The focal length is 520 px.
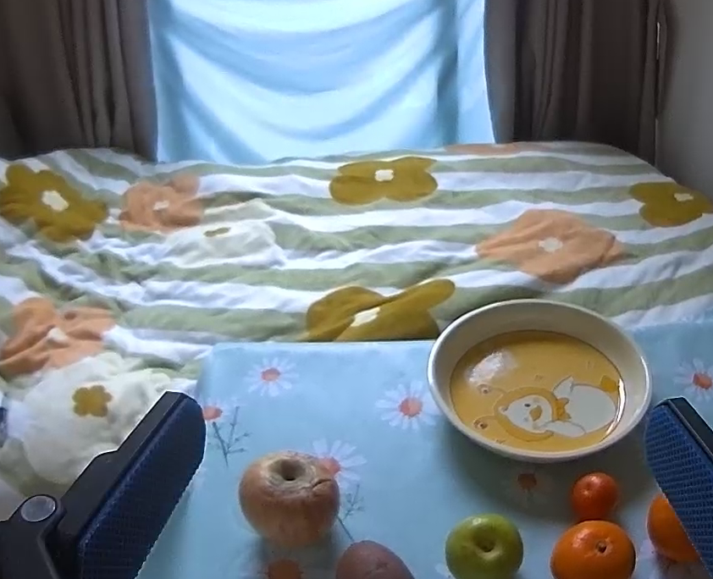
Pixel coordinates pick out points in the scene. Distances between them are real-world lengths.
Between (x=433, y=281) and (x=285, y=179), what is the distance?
543 millimetres

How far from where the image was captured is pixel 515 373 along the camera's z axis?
18.34 inches

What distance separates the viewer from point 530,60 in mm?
1435

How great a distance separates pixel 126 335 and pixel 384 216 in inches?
23.34

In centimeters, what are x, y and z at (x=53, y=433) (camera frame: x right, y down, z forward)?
(-45.9, 22.1, 66.8)

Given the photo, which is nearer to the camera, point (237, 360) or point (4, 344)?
point (237, 360)

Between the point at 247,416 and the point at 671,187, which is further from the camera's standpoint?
the point at 671,187

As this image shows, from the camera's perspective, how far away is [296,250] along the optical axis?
1068 mm

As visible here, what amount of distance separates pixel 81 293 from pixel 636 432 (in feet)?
3.359

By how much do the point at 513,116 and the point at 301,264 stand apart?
0.929 metres

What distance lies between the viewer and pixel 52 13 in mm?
1220

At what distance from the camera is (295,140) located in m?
1.674

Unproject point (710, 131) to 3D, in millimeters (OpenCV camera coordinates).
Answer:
(955, -422, 1137)

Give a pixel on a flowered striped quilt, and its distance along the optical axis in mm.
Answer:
(296, 239), 1086 mm

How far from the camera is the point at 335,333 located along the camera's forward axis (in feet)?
2.740

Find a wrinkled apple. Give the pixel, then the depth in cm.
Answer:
(290, 498), 32.5 cm

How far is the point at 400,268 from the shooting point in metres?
0.971

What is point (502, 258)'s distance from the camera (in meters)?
0.953
